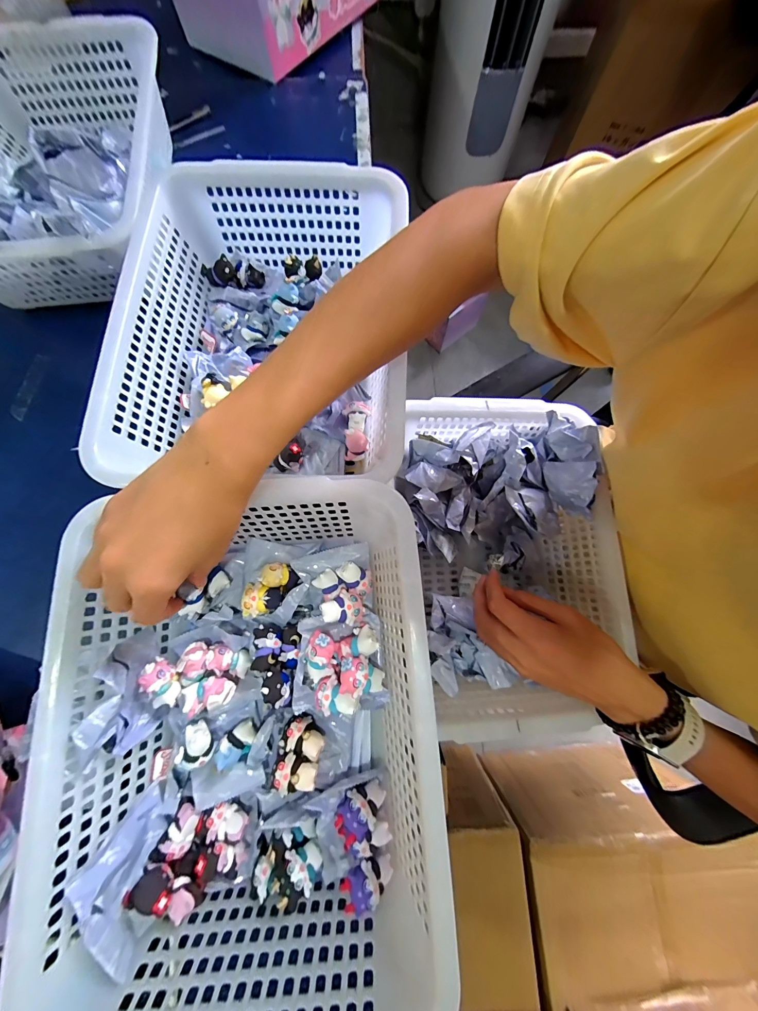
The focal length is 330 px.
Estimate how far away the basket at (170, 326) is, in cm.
34.6
